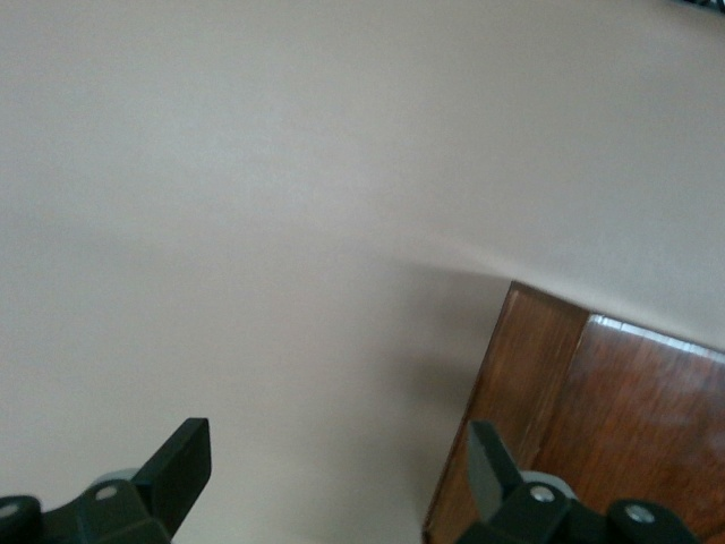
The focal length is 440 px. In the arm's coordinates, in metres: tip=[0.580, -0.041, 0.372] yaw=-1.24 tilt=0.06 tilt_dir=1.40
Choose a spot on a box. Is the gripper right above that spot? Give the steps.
Box: at (611, 419)
Where the gripper would land: (374, 308)
Error right in the picture ≈ 0.184 m
Error up in the picture ≈ -0.059 m
Picture right, in the arm's axes = (cos(yaw), sin(yaw)) = (cos(-1.24), sin(-1.24)) = (0.325, -0.946)
Picture up, in the arm's axes = (-sin(yaw), cos(yaw)) = (0.946, 0.325)
Move = error right × picture right + error up × picture up = 0.184 × (0.325, -0.946) + (-0.059) × (0.946, 0.325) = (0.004, -0.193) m
Goal = tip + move = (0.580, -0.041) + (0.004, -0.193) = (0.584, -0.234) m
Distance to move = √(0.004² + (-0.193)²) = 0.193 m
Lined up (within 0.02 m)? 0.193 ≥ 0.02, so no
